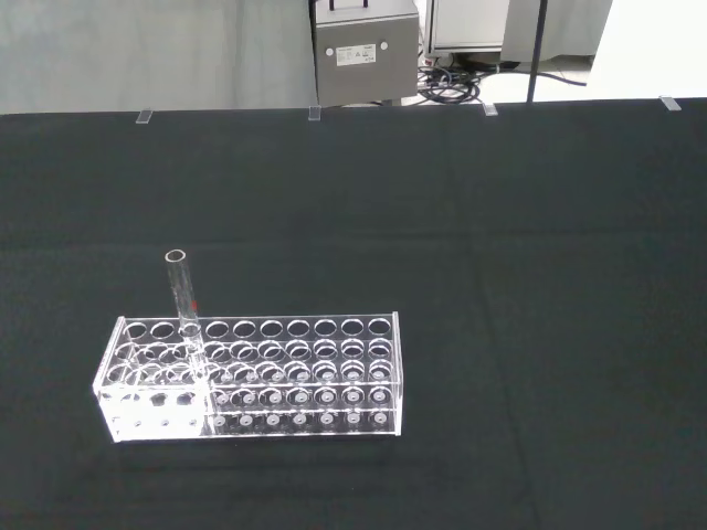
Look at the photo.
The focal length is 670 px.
the spot at pixel (67, 123) depth value:
40 inches.
camera depth of the spot at pixel (50, 77):
67 inches.
depth order the spot at pixel (211, 257) vs the spot at pixel (668, 120) - farther:
The spot at pixel (668, 120).
the spot at pixel (50, 77) → the spot at pixel (67, 123) length:
32 inches.
3D distance between the spot at pixel (593, 301) and the spot at pixel (211, 257):
17 inches.
